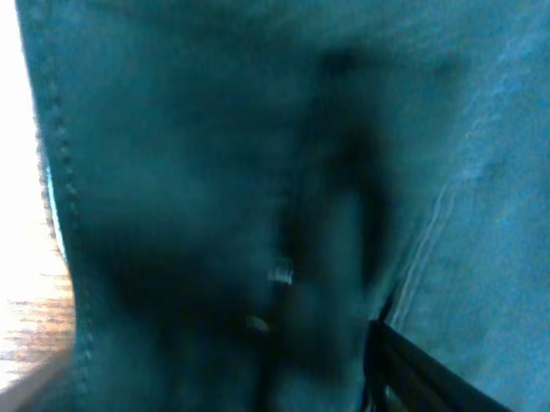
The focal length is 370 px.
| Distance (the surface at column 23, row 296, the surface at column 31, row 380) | 33 mm |
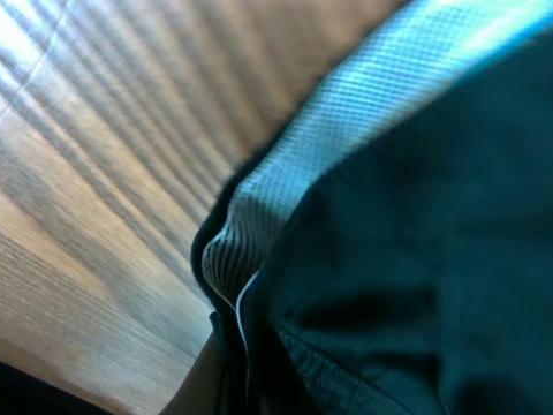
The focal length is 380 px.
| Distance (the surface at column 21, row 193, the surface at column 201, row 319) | 84 mm |
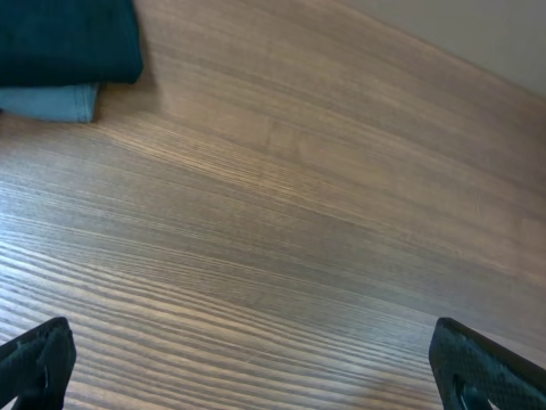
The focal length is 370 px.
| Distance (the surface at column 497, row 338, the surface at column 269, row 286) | 284 mm |
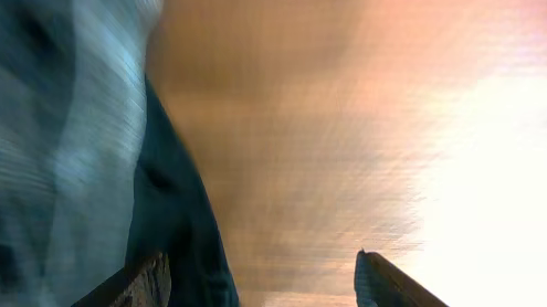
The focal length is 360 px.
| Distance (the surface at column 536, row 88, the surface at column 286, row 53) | 91 mm |
